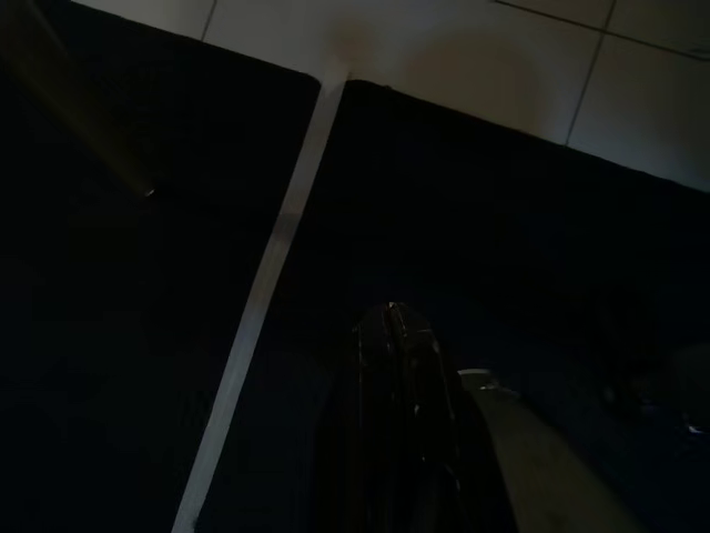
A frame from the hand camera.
Question: I need the actual distance from the surface at [254, 21] to the surface at [459, 86], not the on-screen one. (in centimetres) A rough figure will do.
Answer: approximately 33 cm

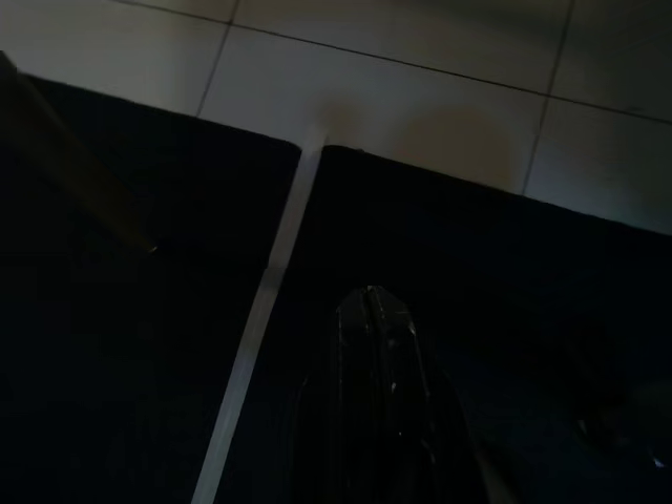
Question: I need the actual distance from the surface at [259, 416] to the surface at [95, 111], not the on-screen one. (in centimetres) A rough figure will do.
Answer: approximately 62 cm

